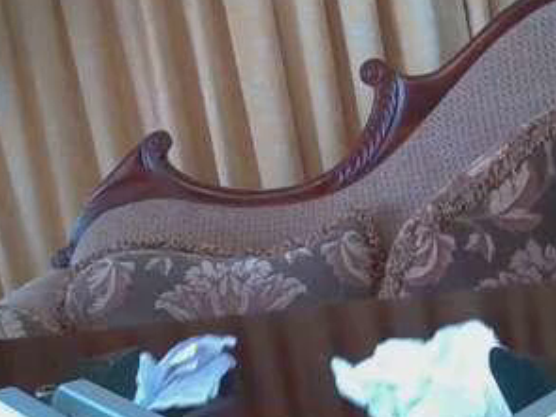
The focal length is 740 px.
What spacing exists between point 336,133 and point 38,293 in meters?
1.010

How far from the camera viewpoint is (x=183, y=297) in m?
1.572

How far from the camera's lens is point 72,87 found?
95.57 inches

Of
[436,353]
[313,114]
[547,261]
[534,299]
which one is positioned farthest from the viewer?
[313,114]

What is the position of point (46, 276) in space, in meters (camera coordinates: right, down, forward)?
(-0.580, 0.169, 1.849)

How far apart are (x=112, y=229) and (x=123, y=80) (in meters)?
0.757

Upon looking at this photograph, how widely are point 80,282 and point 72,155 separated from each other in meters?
0.965

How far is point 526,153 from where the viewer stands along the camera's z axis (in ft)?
4.572

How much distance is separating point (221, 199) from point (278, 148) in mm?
526

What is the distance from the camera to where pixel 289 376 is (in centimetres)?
44.8

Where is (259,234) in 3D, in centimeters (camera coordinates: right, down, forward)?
(-4.4, 6.0, 171.4)

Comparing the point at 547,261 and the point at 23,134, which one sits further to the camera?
the point at 23,134

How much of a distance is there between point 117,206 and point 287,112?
2.203ft

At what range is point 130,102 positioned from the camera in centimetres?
241.4

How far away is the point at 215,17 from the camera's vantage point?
2276 millimetres

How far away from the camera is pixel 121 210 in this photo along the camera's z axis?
1836 mm

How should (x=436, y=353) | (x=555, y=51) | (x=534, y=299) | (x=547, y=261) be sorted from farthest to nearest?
(x=555, y=51)
(x=547, y=261)
(x=534, y=299)
(x=436, y=353)

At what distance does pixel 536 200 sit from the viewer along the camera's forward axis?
1.377m

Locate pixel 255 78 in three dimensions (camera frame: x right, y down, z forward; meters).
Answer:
(-0.070, -0.404, 2.270)

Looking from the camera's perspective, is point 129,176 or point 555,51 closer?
point 555,51

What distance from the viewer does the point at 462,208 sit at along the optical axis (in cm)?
142.9

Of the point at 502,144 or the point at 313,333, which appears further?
the point at 502,144

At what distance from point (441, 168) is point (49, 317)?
92.5 cm
